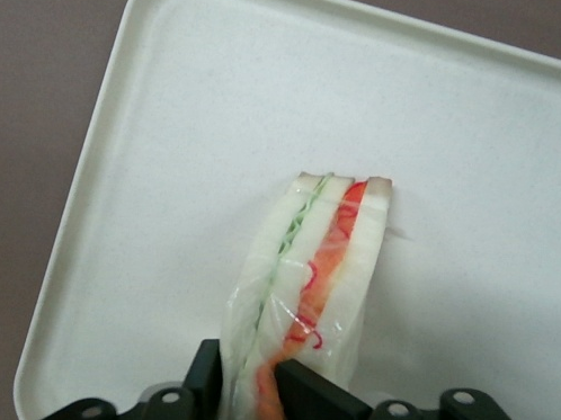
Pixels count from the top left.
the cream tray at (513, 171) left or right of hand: right
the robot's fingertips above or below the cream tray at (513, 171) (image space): below
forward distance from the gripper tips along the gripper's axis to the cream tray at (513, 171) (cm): 4.8
